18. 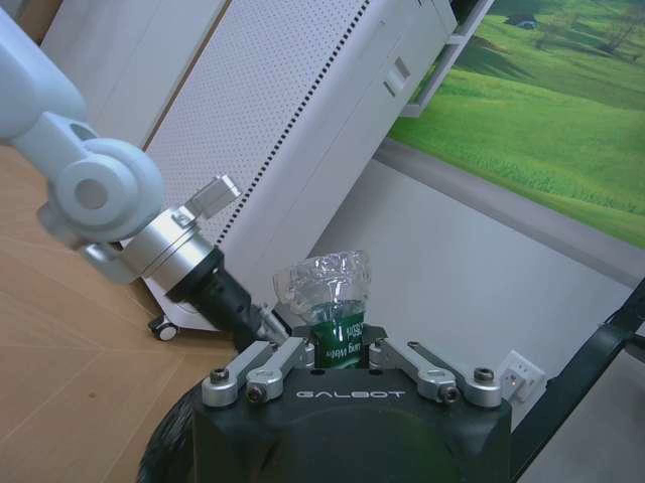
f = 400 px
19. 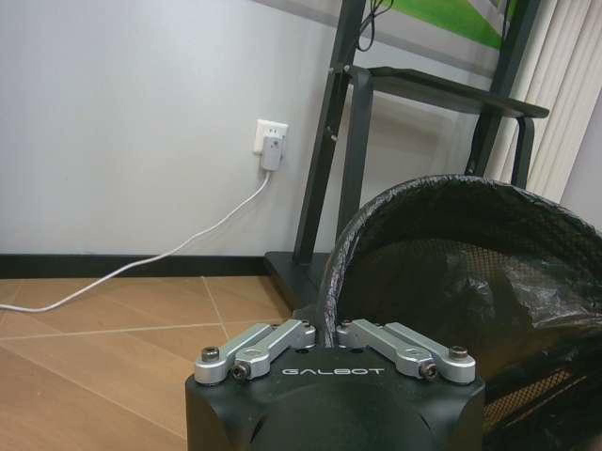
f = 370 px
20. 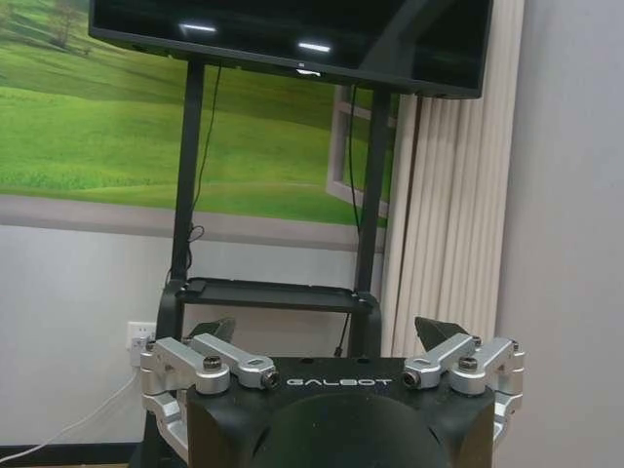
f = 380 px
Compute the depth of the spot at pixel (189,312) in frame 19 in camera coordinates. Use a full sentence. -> The picture puts the spot at pixel (189,312) in frame 19 at a depth of 32.8 in.
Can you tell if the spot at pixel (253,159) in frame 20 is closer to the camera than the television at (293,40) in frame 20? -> No.
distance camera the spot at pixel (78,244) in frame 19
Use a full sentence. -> The spot at pixel (78,244) in frame 19 lies at roughly 33.9 in from the camera.
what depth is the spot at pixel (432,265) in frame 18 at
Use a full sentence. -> The picture puts the spot at pixel (432,265) in frame 18 at a depth of 43.6 in.
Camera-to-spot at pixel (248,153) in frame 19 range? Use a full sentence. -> The camera sees the spot at pixel (248,153) in frame 19 at a depth of 37.5 in.
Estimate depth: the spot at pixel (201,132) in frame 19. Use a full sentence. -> The estimated depth of the spot at pixel (201,132) in frame 19 from the camera is 34.9 in.
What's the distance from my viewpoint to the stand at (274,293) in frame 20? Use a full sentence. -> The distance from the camera to the stand at (274,293) in frame 20 is 39.2 in.
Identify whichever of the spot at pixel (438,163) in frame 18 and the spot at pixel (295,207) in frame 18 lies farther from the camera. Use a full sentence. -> Given the spot at pixel (438,163) in frame 18 and the spot at pixel (295,207) in frame 18, the farther one from the lens is the spot at pixel (438,163) in frame 18.
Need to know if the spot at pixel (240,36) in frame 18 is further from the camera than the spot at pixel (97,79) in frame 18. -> No.
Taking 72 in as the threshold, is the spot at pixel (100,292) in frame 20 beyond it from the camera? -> No.
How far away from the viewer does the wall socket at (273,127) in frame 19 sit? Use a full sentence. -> The wall socket at (273,127) in frame 19 appears at a camera distance of 37.3 in.
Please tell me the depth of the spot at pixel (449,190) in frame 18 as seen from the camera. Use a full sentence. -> The camera sees the spot at pixel (449,190) in frame 18 at a depth of 44.7 in.
